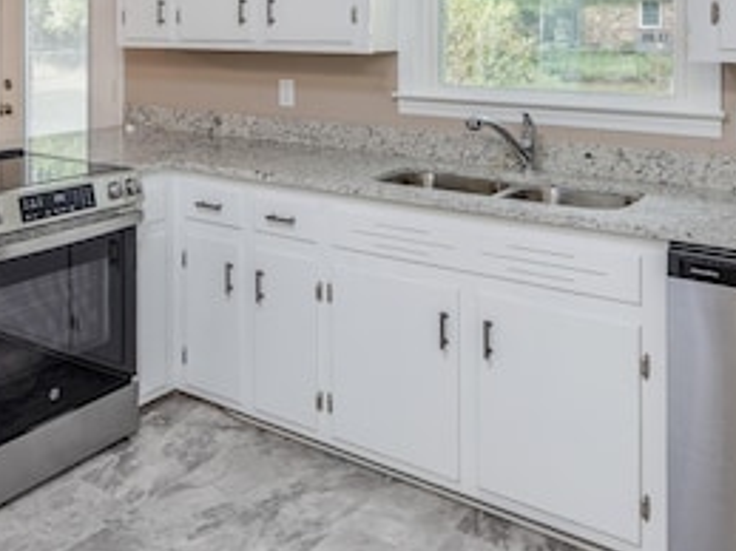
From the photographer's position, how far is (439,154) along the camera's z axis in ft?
11.9

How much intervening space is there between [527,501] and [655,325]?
65 centimetres

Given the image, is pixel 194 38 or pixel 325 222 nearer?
pixel 325 222

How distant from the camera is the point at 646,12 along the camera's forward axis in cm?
328

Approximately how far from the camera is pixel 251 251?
336 centimetres

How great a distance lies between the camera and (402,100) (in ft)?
12.1

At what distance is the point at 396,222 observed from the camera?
118 inches

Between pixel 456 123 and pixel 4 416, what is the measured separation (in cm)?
189

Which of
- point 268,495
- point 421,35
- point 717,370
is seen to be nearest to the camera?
point 717,370

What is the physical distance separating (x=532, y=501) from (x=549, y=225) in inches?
31.2

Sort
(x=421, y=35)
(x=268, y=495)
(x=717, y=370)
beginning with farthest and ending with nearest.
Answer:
(x=421, y=35) → (x=268, y=495) → (x=717, y=370)

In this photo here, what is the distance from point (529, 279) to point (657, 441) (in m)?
0.51

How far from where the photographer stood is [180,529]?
9.21ft

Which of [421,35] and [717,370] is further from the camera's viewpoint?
[421,35]

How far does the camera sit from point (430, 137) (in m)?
3.64

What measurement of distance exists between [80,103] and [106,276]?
74.5 inches

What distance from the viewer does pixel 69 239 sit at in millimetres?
2932

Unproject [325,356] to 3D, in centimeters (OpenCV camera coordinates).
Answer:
(-15, 26, 326)

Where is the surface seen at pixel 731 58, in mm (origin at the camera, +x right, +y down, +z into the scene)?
(994, -615, 2834)

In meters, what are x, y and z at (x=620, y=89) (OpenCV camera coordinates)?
(0.83, -0.63, 3.34)

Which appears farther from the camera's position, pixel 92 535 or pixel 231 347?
pixel 231 347

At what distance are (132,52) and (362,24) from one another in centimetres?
146

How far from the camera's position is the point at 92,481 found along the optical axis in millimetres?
3041
